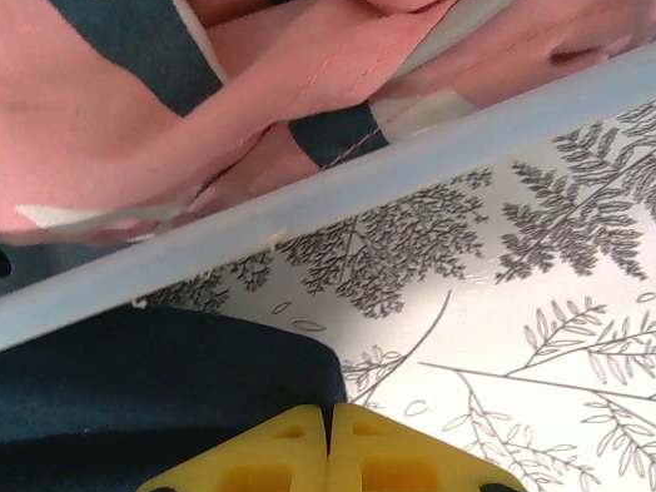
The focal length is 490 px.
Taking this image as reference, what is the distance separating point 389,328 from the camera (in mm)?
141

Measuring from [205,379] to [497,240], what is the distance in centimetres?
8.7

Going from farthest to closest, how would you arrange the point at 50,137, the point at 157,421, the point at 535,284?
the point at 535,284, the point at 157,421, the point at 50,137

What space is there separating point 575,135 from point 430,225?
0.047 metres

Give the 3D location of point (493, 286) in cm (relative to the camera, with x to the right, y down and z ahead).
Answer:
(4.7, 1.1, 13.9)

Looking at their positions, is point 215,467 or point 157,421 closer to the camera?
point 215,467

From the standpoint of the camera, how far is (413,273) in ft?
0.460

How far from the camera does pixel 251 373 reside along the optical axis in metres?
0.120

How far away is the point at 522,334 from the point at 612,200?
45mm

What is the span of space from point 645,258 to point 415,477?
0.338 feet

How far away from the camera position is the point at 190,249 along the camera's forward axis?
5.8cm

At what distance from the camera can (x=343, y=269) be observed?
142 mm

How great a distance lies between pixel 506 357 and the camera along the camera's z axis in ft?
0.458

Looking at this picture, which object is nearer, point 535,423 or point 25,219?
point 25,219

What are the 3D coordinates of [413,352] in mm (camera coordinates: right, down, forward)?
(25, 31, 141)

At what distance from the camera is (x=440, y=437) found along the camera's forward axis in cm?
14.1

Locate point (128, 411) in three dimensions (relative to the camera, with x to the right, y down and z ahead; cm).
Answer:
(-4.6, 3.8, 11.1)

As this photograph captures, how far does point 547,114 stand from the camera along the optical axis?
5.9 cm

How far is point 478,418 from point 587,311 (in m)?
0.043

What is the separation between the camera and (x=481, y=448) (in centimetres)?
14.1

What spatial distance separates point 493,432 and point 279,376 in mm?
66

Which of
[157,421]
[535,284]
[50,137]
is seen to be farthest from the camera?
[535,284]
